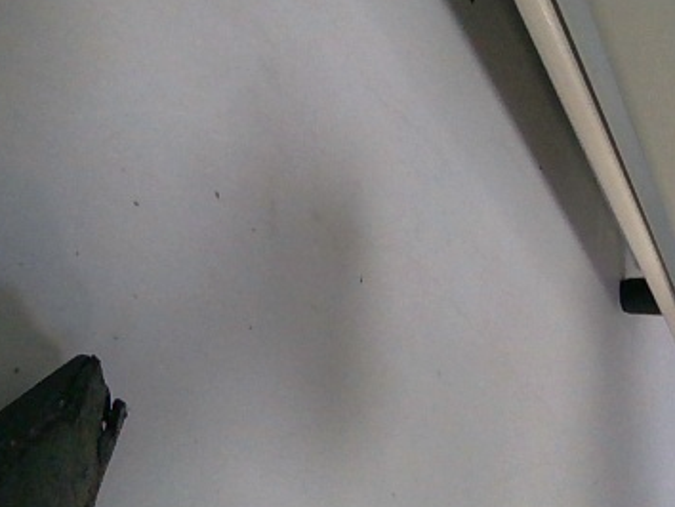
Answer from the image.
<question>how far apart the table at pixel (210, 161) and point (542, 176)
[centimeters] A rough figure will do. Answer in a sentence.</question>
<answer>distance from the table at pixel (210, 161) to point (542, 176) is roughly 18 centimeters</answer>
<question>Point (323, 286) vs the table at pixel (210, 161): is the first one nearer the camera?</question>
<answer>no</answer>
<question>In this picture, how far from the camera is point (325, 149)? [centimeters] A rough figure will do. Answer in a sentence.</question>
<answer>The distance from the camera to point (325, 149) is 16 centimeters.</answer>
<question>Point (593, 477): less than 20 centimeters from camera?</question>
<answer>no</answer>
